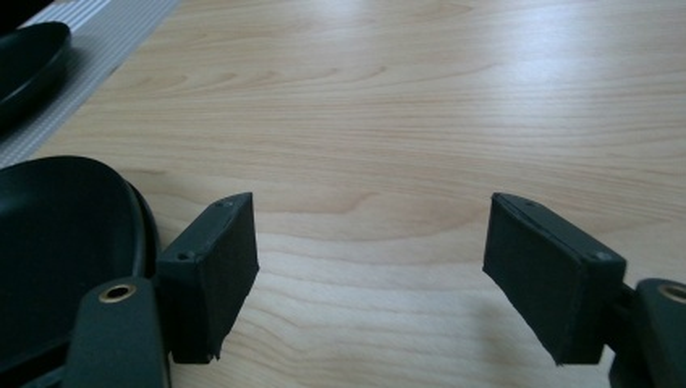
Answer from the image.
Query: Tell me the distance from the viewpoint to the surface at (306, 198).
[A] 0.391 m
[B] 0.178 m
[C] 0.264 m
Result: B
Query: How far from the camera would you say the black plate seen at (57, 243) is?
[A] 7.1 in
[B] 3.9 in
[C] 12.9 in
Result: A
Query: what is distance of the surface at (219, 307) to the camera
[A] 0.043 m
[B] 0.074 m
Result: B
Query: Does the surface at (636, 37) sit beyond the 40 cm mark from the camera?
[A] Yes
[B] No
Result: B
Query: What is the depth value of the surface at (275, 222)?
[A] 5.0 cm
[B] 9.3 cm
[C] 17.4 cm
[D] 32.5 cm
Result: C
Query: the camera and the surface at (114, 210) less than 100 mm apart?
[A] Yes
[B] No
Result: B
